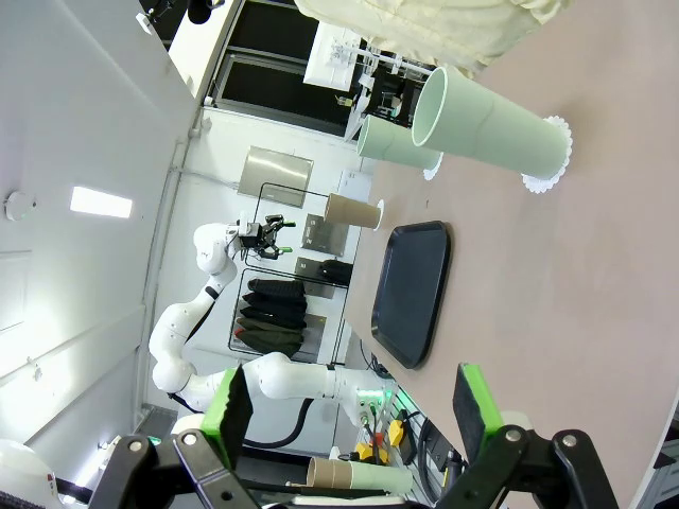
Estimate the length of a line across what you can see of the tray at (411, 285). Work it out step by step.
True size ≈ 26.7 cm
Edge pixels: (394, 358), (425, 222)
Size in the image = sqrt((425 - 394)^2 + (358 - 222)^2) = 139 px
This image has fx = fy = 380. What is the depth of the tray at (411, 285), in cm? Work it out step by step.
Depth = focal length * true size / size in the image = 380 * 26.7 / 139 = 73.0 cm
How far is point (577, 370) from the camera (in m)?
0.292
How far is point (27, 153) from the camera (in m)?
1.490
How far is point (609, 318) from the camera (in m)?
0.270
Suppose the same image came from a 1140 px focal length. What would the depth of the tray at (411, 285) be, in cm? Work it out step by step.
Depth = focal length * true size / size in the image = 1140 * 26.7 / 139 = 219.0 cm
